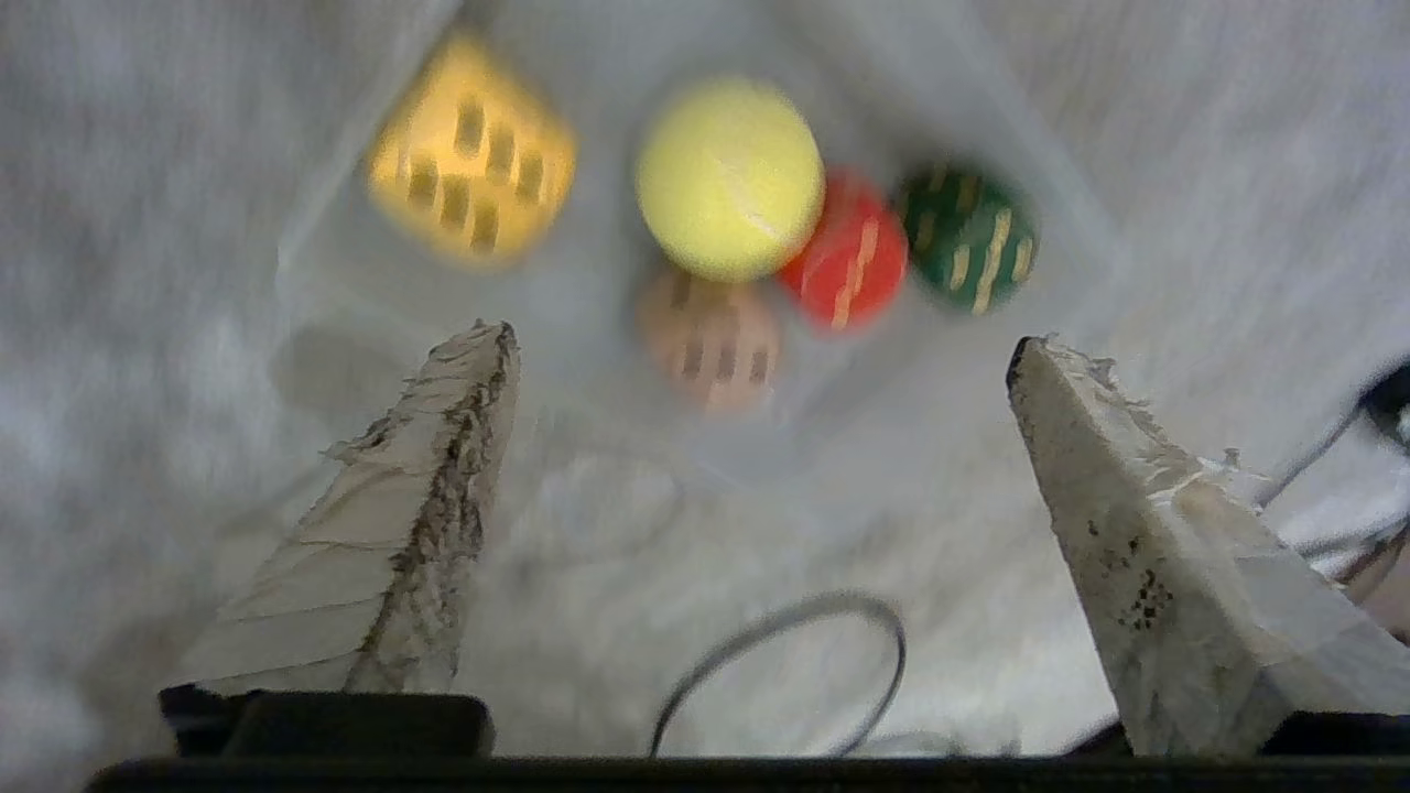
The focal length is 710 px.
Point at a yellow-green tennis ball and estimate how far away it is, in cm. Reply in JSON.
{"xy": [731, 161], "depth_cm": 25.4}
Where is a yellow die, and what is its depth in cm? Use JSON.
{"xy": [472, 155], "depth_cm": 23.2}
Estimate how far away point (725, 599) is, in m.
0.46
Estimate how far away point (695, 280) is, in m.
0.30
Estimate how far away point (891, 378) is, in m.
0.40
